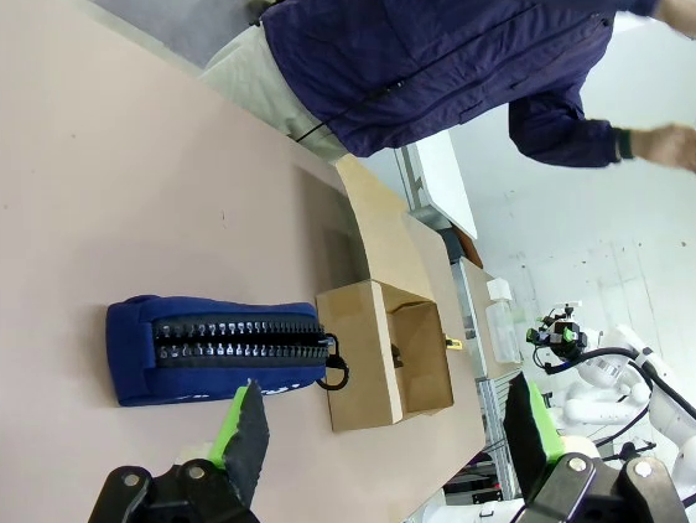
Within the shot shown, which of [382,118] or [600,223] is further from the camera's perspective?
[600,223]

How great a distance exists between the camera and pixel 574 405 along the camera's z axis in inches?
69.23

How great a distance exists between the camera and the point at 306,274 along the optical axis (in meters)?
0.596

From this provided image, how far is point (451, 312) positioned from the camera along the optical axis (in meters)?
1.118

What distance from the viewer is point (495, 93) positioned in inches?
26.63

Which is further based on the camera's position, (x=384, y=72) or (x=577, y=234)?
(x=577, y=234)

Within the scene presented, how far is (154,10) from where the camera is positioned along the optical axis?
1349mm

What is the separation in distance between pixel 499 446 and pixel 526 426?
6.548 feet

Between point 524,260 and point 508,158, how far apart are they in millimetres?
854

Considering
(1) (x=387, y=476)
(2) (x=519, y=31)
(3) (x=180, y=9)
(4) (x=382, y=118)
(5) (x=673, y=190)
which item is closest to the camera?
(2) (x=519, y=31)

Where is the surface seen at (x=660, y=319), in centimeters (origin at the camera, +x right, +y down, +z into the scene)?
(228.1, 43.0, 271.0)

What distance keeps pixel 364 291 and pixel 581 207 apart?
125.16 inches

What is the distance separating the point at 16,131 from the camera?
0.911 ft

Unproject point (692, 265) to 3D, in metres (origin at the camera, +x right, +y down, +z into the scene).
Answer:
(2.549, 0.041, 2.633)

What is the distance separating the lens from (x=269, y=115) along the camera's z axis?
69.6 cm

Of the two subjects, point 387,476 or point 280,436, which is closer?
point 280,436

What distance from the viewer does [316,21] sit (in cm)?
59.7

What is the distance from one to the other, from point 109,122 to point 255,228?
0.217 meters

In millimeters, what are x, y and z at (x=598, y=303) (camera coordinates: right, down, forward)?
(1870, 315, 2988)

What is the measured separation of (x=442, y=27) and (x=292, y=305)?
0.431m

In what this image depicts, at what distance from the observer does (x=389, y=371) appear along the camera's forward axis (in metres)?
0.532

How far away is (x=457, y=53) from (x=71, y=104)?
50.5cm

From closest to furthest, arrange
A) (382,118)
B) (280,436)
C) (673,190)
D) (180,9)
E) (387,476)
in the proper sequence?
(280,436) < (387,476) < (382,118) < (180,9) < (673,190)
